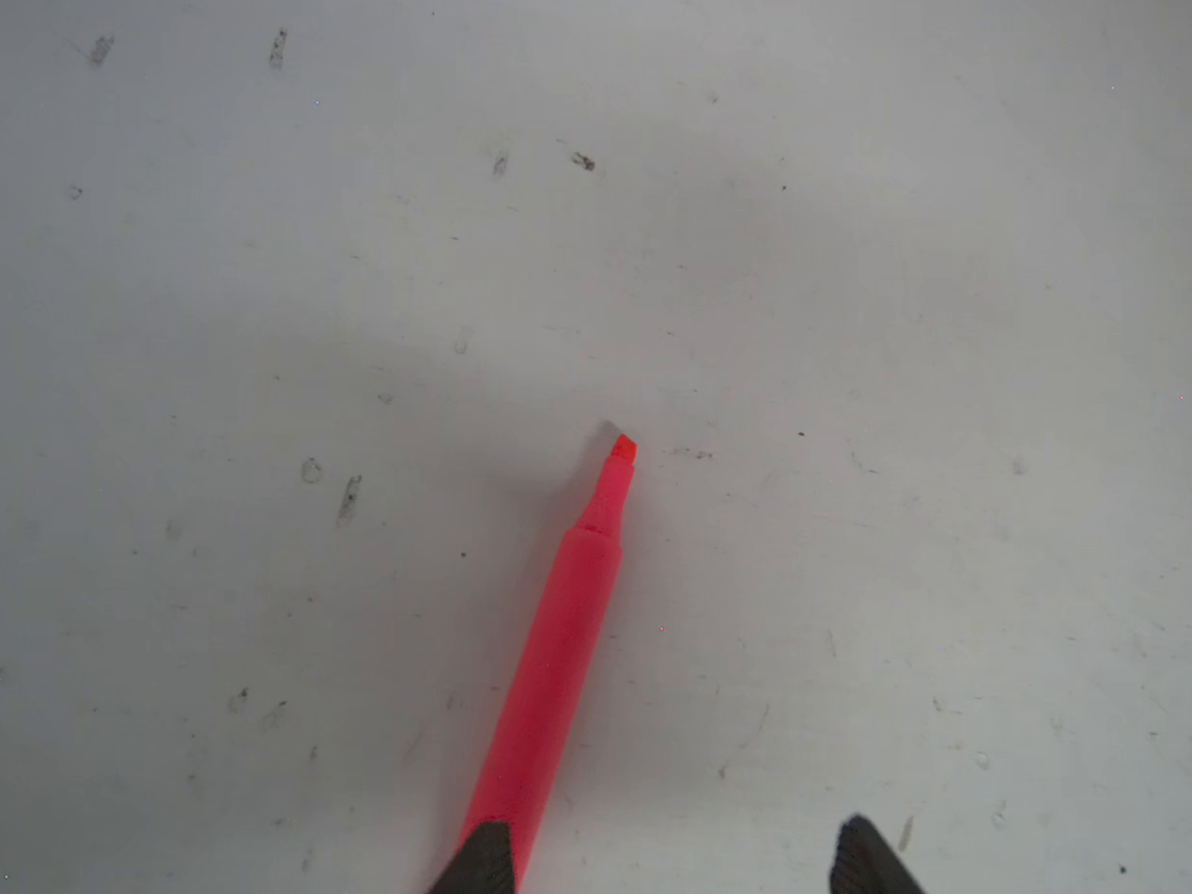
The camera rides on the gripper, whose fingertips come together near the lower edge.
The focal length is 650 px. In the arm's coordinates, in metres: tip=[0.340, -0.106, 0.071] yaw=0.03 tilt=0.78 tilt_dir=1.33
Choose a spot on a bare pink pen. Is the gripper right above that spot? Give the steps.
Bare pink pen: at (548, 674)
Where the gripper would land: (595, 785)
Offset right in the picture ≈ -0.012 m
Offset up in the picture ≈ 0.023 m
Picture right, in the arm's axes = (cos(yaw), sin(yaw)) = (cos(0.03), sin(0.03)) = (1.000, 0.030)
Picture up, in the arm's axes = (-sin(yaw), cos(yaw)) = (-0.030, 1.000)
Move = offset right × picture right + offset up × picture up = -0.012 × (1.000, 0.030) + 0.023 × (-0.030, 1.000) = (-0.013, 0.023) m
Goal = tip + move = (0.340, -0.106) + (-0.013, 0.023) = (0.327, -0.083) m
Distance to move = √((-0.013)² + 0.023²) = 0.026 m
Lined up (within 0.02 m)? 0.026 ≥ 0.02, so no
